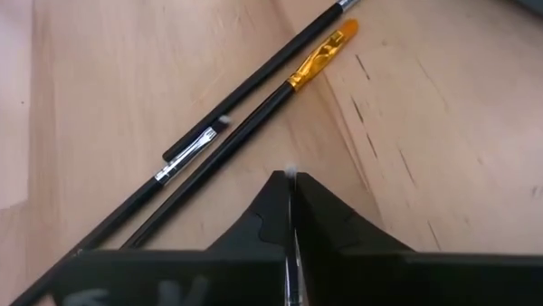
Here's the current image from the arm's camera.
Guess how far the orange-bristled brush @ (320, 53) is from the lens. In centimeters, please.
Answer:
12.2 centimeters
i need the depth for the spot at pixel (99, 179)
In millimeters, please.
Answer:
119 millimeters
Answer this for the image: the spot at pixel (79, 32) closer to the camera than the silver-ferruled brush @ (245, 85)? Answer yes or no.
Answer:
no
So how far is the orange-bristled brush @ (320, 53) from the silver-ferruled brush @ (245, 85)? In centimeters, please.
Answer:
3.4 centimeters
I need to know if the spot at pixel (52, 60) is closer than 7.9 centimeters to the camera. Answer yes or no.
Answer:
no
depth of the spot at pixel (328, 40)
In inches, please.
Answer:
4.9 inches
